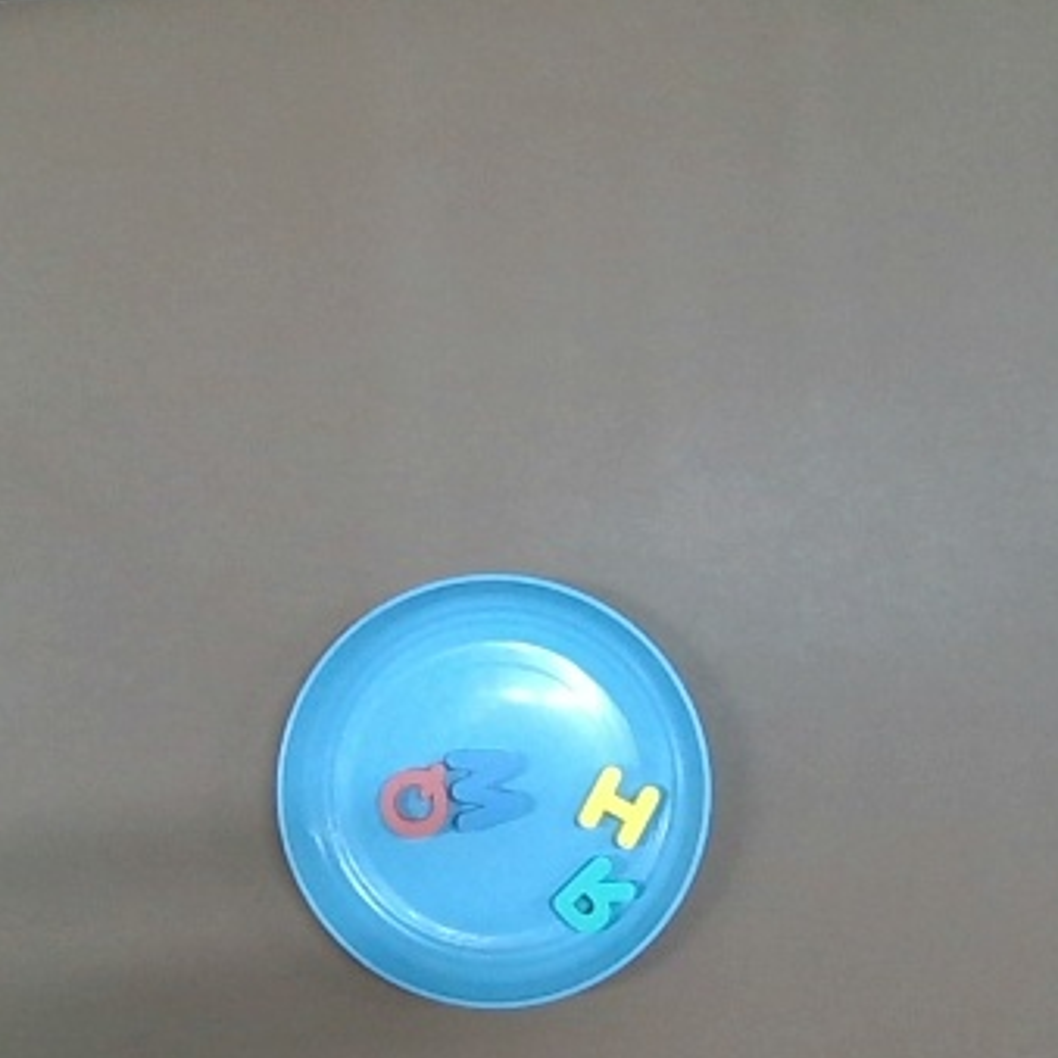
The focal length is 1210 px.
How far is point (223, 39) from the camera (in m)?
0.57
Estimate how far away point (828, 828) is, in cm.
57.0
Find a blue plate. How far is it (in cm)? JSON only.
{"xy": [494, 775], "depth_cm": 56.4}
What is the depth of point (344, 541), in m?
0.57
